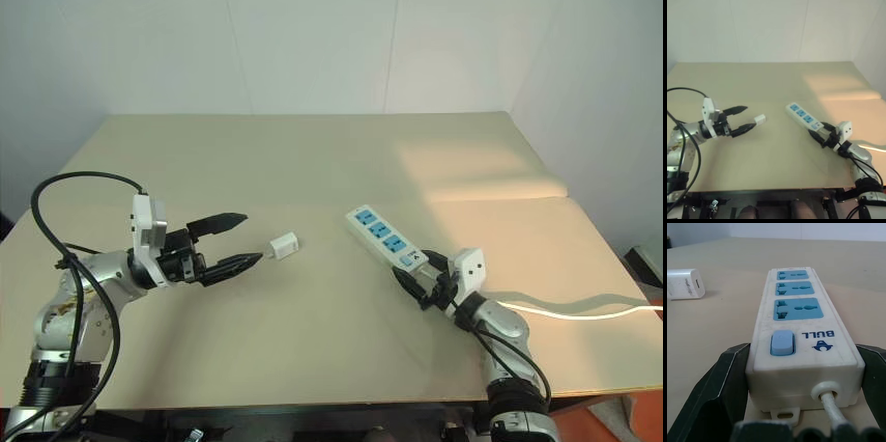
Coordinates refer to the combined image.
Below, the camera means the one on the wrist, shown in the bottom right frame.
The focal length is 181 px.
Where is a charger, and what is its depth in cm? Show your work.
Location: (681, 284)
Endpoints: (680, 269), (682, 299)
Span in the image = sqrt((682 - 680)**2 + (299 - 269)**2) = 30 px
Physical span ~ 3.9 cm
Depth = focal length * physical span / span in the image = 181 * 3.9 / 30 = 23.5 cm
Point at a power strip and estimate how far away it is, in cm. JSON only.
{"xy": [797, 310], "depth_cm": 12.4}
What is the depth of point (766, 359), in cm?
8.4
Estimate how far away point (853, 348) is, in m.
0.087
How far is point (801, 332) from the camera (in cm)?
10.0
